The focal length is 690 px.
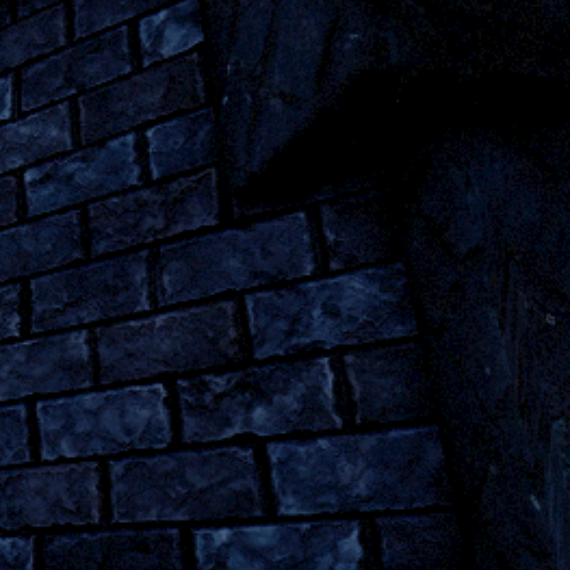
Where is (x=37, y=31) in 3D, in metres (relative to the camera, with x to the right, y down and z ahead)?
(-0.68, -0.70, 1.78)

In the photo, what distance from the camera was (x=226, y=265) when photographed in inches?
59.1

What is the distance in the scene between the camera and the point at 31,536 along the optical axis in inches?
60.9

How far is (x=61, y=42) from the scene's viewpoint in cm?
175

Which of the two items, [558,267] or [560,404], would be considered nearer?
[560,404]

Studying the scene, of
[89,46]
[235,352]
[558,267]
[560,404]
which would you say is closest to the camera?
[560,404]

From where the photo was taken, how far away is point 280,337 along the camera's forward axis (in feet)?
4.72

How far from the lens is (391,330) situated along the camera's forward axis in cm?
138

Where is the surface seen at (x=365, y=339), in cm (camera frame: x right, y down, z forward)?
(14, 10, 139)

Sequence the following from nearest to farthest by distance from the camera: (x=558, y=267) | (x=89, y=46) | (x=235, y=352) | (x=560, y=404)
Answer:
(x=560, y=404) < (x=558, y=267) < (x=235, y=352) < (x=89, y=46)

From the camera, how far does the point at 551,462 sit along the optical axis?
3.72 feet

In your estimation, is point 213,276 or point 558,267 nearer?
point 558,267

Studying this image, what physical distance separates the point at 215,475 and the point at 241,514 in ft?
0.29

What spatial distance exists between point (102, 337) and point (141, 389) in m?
0.16

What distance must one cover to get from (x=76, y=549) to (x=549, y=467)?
973 millimetres

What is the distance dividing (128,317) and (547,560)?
0.91 m

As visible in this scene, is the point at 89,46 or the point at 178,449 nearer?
the point at 178,449

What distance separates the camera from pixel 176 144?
1587 millimetres

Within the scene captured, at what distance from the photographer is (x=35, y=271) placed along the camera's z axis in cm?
166

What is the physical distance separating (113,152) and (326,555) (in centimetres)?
100

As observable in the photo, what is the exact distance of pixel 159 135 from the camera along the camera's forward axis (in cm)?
161

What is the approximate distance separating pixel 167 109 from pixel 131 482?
2.81 feet

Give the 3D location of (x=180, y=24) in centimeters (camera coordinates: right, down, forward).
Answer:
(-26, -63, 164)
